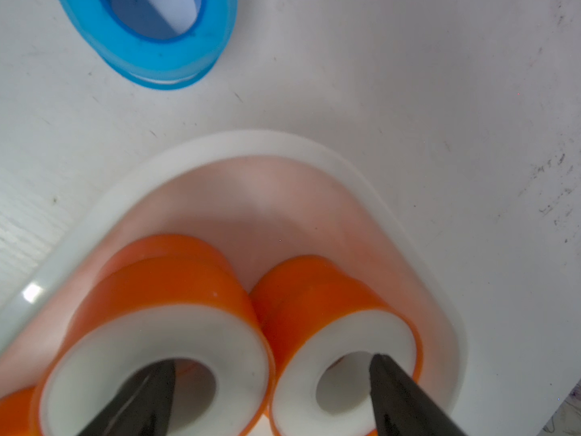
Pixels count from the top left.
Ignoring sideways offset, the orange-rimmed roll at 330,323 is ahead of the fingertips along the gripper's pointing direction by 1 centimetre.
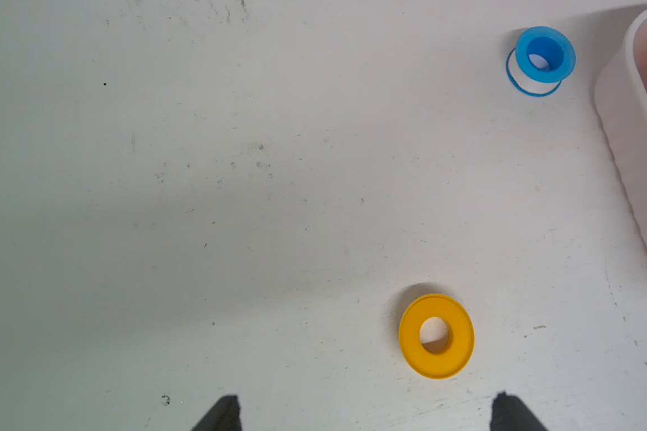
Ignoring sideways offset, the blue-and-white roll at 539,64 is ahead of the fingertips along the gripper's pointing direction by 31 centimetres.
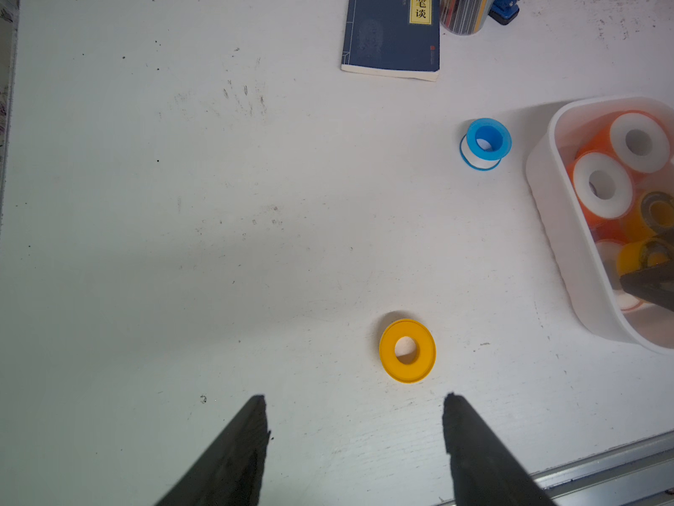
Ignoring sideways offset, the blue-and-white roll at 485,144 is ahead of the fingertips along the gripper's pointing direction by 31 centimetres.
